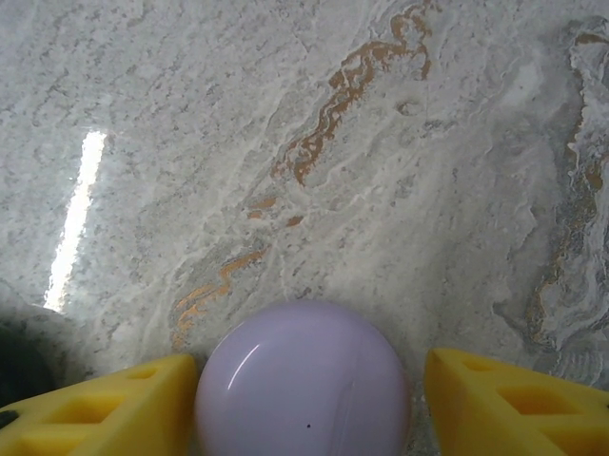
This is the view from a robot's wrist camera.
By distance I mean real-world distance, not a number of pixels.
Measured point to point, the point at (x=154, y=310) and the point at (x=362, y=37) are 9.6 cm apart.
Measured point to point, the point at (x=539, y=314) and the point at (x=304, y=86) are 9.4 cm apart.
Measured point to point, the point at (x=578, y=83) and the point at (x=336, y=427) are 12.4 cm apart.
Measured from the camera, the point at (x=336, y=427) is 7.7 cm away.
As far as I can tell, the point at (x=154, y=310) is 9.5 cm from the camera.
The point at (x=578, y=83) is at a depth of 11.5 cm.
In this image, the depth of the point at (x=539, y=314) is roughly 10.7 cm.
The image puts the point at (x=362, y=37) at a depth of 10.8 cm.
